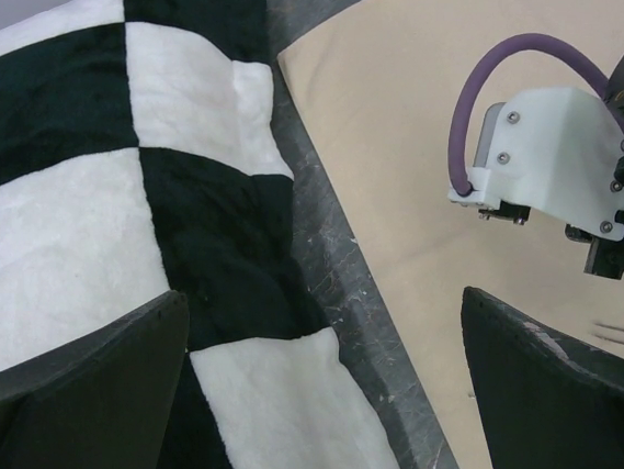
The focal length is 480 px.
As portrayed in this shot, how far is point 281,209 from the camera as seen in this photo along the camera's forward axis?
1.326 feet

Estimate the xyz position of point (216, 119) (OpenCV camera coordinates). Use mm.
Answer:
(-80, -97, 403)

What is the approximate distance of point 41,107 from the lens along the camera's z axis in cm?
35.1

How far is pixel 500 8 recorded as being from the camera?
45.6 centimetres

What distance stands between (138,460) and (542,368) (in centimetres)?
9.1

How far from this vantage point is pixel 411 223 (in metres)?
0.417

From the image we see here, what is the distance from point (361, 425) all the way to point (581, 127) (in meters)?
0.235

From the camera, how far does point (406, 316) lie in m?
0.393

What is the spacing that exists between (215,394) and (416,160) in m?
0.276

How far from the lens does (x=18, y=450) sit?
68 mm

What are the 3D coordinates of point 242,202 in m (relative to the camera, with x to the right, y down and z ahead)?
(-0.053, -0.025, 0.370)

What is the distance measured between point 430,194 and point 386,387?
0.170 metres

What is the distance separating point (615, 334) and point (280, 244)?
260 millimetres

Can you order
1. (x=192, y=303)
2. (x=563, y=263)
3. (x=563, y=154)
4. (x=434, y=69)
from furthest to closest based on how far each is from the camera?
(x=434, y=69), (x=563, y=263), (x=192, y=303), (x=563, y=154)

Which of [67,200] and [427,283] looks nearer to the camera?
[67,200]

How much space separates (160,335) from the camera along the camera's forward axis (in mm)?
124

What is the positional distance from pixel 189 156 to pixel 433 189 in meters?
0.211

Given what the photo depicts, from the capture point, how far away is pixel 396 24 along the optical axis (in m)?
0.496

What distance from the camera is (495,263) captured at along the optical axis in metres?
0.379

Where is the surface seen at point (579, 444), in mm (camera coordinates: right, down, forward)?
(45, 35, 77)

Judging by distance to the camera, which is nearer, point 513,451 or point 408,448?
point 513,451

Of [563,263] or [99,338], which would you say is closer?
[99,338]

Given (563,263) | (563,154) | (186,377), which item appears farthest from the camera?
(563,263)
